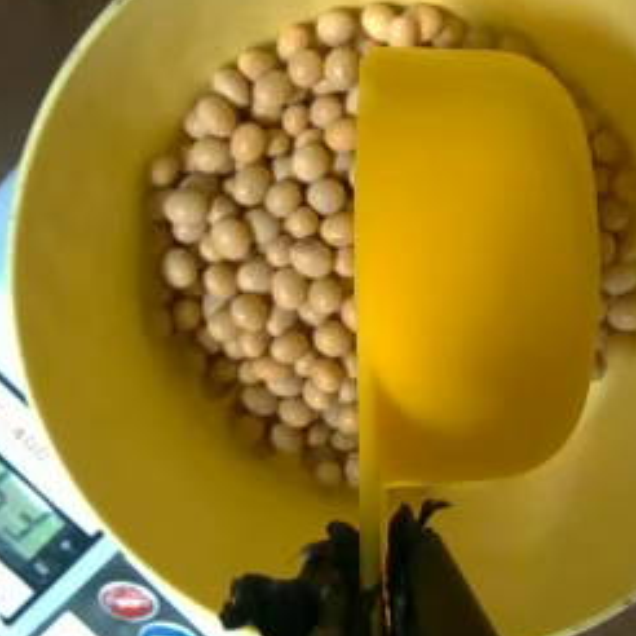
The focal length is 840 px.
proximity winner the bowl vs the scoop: The scoop
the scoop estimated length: 56 millimetres
